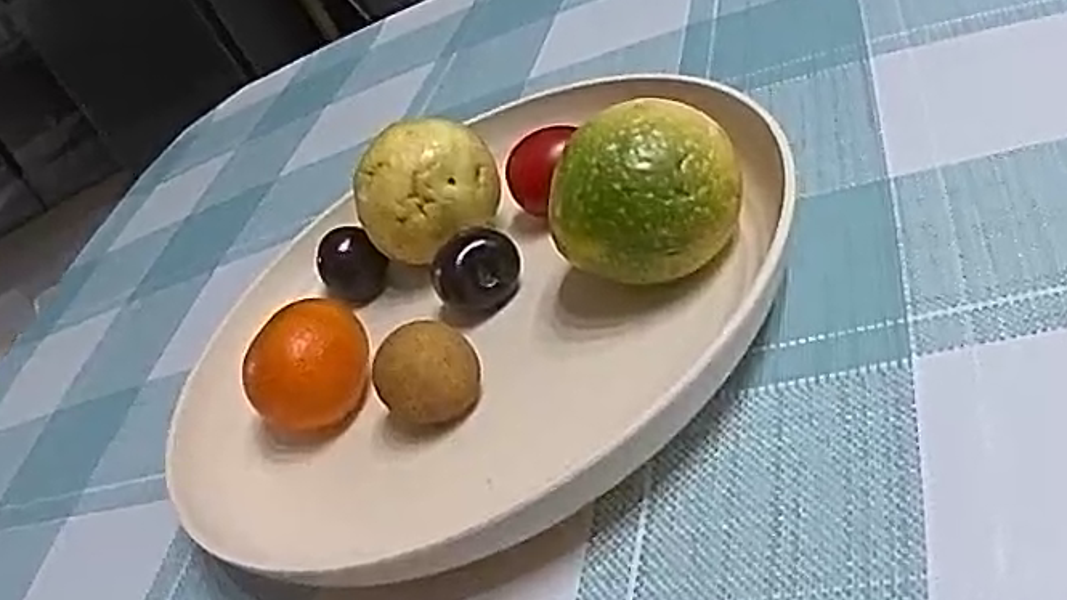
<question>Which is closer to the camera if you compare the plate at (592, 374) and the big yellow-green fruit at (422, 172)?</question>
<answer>The plate is closest.</answer>
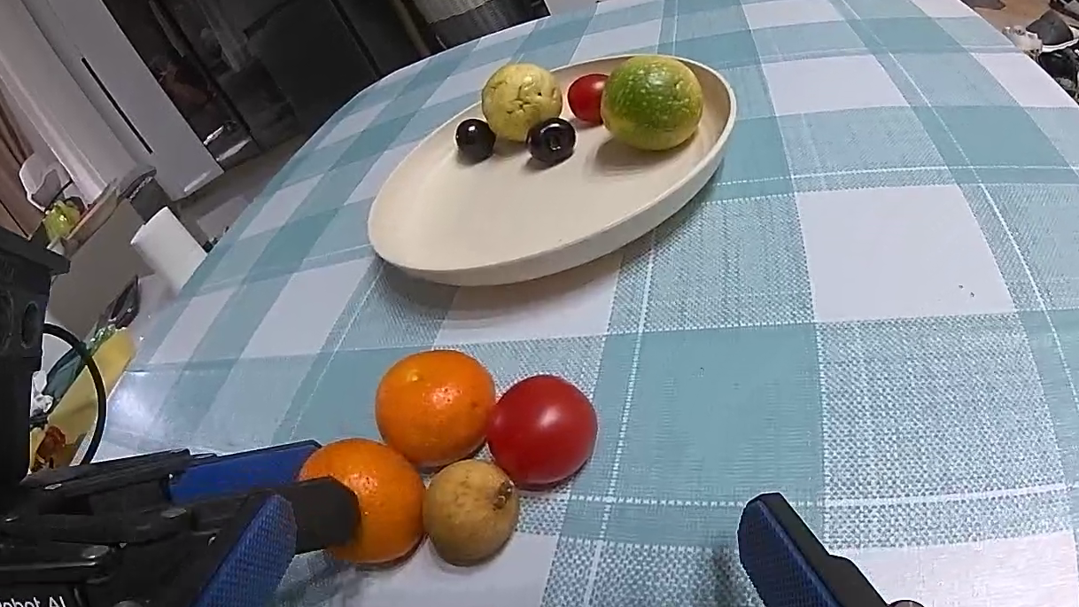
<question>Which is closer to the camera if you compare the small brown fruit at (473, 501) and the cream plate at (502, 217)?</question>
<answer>The small brown fruit is closest.</answer>
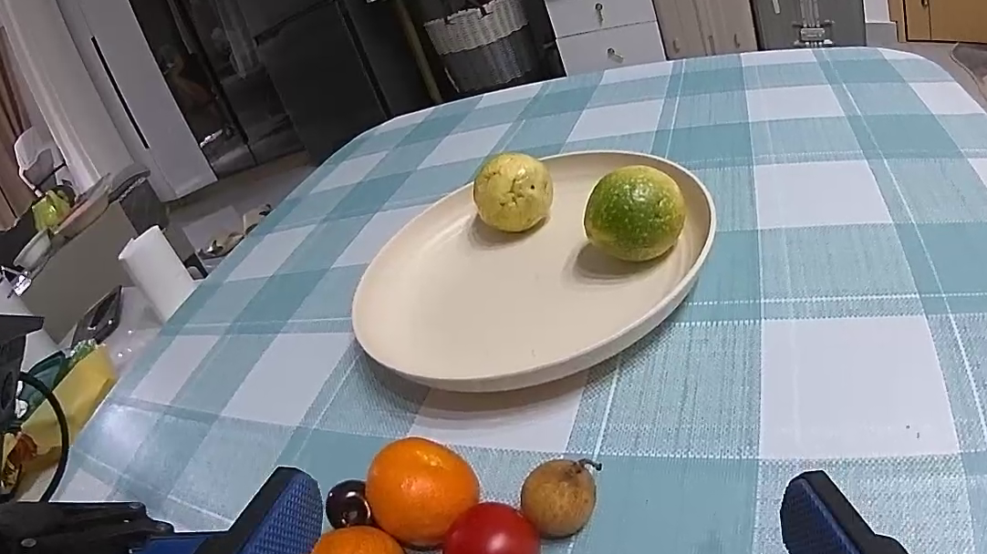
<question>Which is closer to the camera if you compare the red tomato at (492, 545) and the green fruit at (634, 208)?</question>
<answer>The red tomato is closest.</answer>
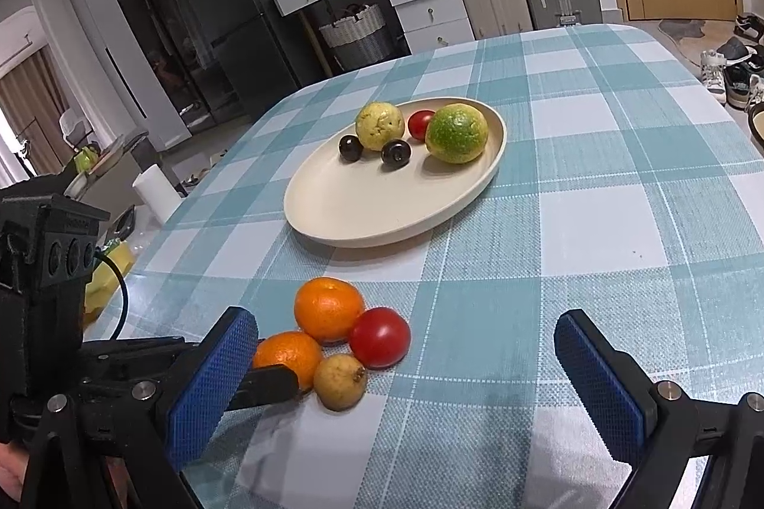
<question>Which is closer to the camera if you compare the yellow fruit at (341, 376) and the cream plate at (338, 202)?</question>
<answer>The yellow fruit is closest.</answer>
